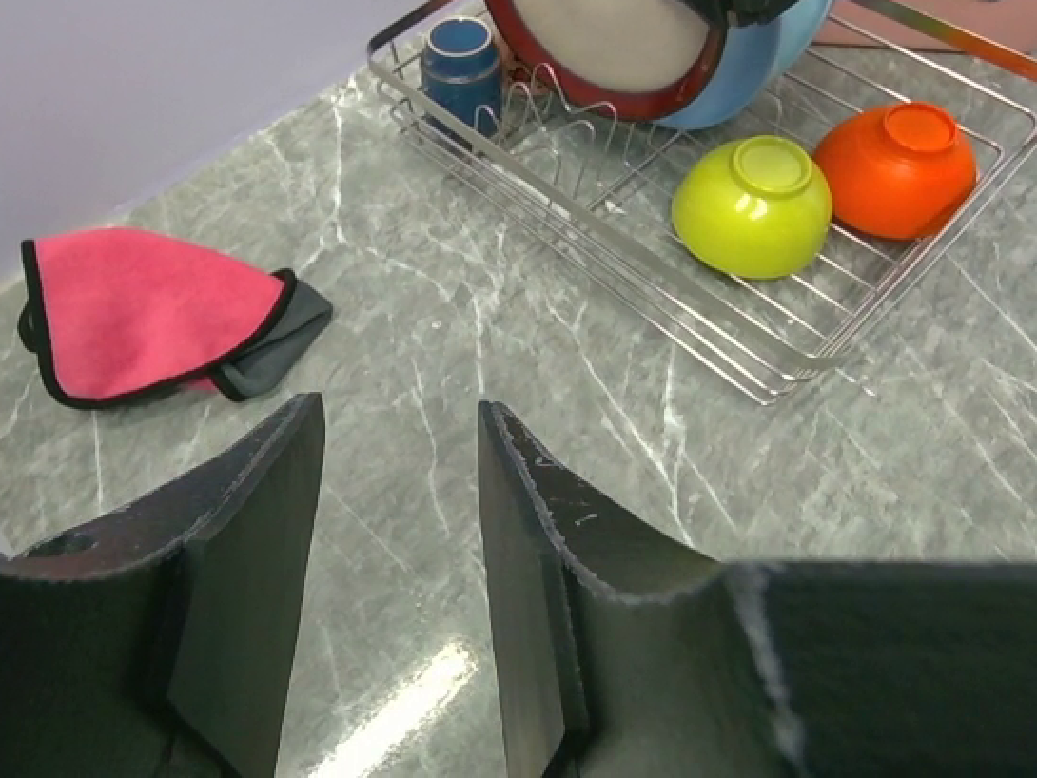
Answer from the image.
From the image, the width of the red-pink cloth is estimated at 17.9cm.
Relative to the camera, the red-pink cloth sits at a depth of 54.6cm.
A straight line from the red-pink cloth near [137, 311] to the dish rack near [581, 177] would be 36.9cm long.
